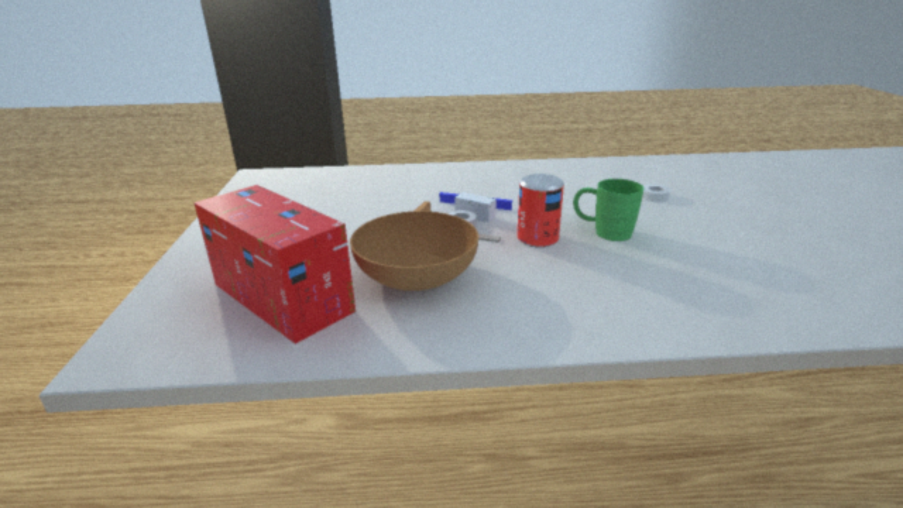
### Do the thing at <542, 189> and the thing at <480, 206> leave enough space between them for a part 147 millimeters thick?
No

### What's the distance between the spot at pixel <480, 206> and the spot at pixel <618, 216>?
About 250 millimeters

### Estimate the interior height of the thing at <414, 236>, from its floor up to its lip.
About 60 millimeters

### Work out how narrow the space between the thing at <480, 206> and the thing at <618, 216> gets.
About 144 millimeters

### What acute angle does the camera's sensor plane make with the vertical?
About 28°

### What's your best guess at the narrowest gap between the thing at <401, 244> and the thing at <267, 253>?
About 32 millimeters

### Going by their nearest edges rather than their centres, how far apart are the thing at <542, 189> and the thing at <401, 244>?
About 106 millimeters

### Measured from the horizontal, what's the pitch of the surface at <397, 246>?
About 42°

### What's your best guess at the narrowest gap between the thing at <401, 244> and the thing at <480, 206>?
About 132 millimeters

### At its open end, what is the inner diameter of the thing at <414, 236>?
About 187 millimeters

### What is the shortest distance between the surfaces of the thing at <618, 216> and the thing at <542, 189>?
About 45 millimeters

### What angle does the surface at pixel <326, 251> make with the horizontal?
About 90°

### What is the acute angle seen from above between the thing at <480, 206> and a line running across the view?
About 31°

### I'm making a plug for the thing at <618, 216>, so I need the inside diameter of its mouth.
About 73 millimeters

